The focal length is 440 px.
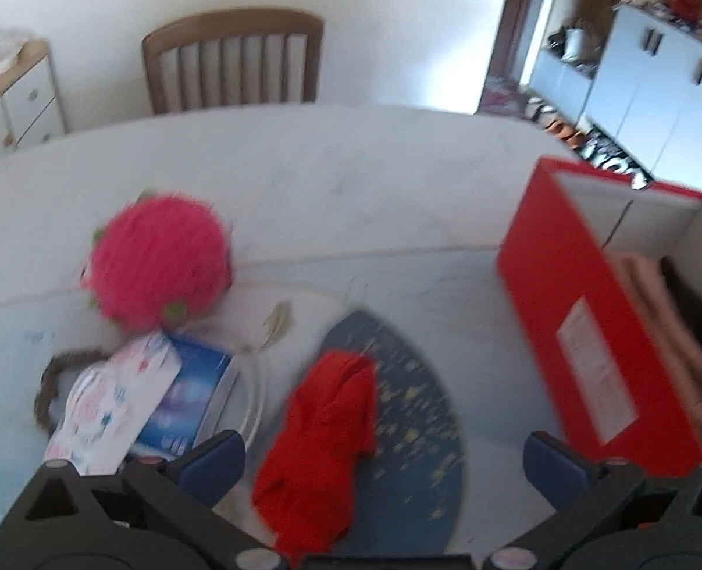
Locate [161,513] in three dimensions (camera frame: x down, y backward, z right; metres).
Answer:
(0.041, -0.067, -0.036)

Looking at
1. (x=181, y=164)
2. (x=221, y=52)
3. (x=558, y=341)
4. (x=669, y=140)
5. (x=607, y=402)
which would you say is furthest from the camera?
(x=669, y=140)

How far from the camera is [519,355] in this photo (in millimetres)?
282

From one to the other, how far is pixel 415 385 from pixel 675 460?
161 mm

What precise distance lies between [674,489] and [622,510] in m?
0.015

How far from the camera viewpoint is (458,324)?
11.71 inches

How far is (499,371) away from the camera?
0.272 metres

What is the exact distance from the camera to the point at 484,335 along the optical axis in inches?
11.50

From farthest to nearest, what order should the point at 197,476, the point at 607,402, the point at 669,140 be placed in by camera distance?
the point at 669,140
the point at 607,402
the point at 197,476

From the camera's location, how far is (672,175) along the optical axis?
163.9cm

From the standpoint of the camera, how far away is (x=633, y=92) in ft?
5.819

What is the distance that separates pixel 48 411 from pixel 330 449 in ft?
0.599

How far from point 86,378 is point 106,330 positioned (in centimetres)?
5.8

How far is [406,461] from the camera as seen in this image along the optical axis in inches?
8.93

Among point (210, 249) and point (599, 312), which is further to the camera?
point (210, 249)

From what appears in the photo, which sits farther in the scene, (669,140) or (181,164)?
(669,140)

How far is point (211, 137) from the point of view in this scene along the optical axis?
0.459 metres

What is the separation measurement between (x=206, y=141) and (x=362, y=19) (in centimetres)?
82.2

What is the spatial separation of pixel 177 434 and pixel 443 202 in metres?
0.306

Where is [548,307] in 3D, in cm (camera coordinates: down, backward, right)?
(1.3, -25.6, 12.5)

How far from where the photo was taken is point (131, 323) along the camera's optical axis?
232 millimetres

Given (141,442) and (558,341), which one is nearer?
(141,442)

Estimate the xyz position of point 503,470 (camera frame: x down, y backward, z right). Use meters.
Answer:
(0.107, -0.224, 0.088)
